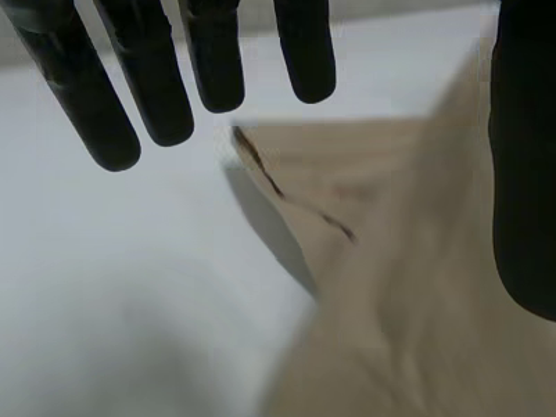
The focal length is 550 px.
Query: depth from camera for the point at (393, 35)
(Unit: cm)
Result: 78.1 cm.
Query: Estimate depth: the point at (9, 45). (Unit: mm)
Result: Maybe 656 mm.
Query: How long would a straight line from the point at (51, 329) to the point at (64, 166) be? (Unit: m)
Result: 0.184 m or so.
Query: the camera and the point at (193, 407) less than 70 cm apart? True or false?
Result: True
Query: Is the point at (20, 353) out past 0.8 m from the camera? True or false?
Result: False
